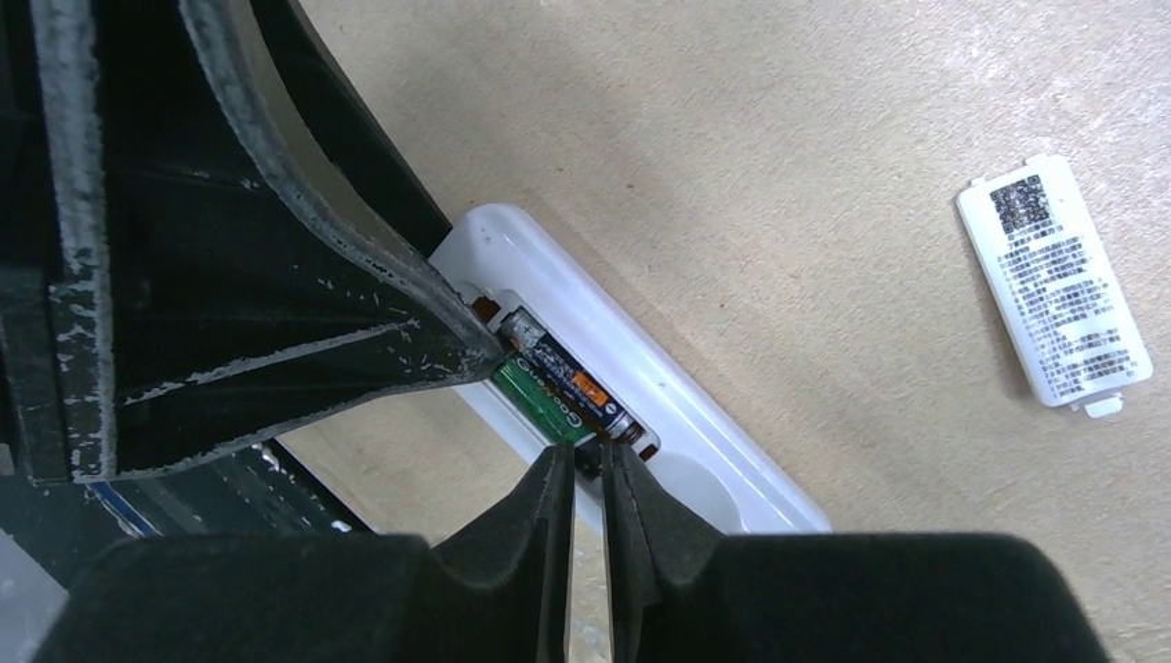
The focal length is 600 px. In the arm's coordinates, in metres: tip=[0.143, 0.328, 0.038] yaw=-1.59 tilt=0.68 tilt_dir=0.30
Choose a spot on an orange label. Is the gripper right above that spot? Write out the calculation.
Orange label: at (591, 390)
Where the gripper would land: (595, 437)
Offset right in the image ~ -0.001 m
Offset up in the image ~ 0.012 m
Image right, in the arm's axes = (cos(yaw), sin(yaw)) = (cos(-1.59), sin(-1.59)) = (-0.019, -1.000)
Image up, in the arm's axes = (-sin(yaw), cos(yaw)) = (1.000, -0.019)
Move = offset right * image right + offset up * image up = -0.001 * (-0.019, -1.000) + 0.012 * (1.000, -0.019) = (0.012, 0.001) m
Goal = tip + move = (0.143, 0.328) + (0.012, 0.001) = (0.155, 0.329) m
Length of the move = sqrt(0.012**2 + 0.001**2) = 0.012 m
Lined up (within 0.02 m)? 0.012 < 0.02, so yes
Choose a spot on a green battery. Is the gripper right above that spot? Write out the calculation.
Green battery: at (526, 387)
Where the gripper would land: (595, 437)
Offset right in the image ~ -0.018 m
Offset up in the image ~ 0.012 m
Image right, in the arm's axes = (cos(yaw), sin(yaw)) = (cos(-1.59), sin(-1.59)) = (-0.019, -1.000)
Image up, in the arm's axes = (-sin(yaw), cos(yaw)) = (1.000, -0.019)
Move = offset right * image right + offset up * image up = -0.018 * (-0.019, -1.000) + 0.012 * (1.000, -0.019) = (0.012, 0.018) m
Goal = tip + move = (0.143, 0.328) + (0.012, 0.018) = (0.155, 0.346) m
Length of the move = sqrt(0.012**2 + 0.018**2) = 0.022 m
Lined up (within 0.02 m)? 0.022 >= 0.02, so no
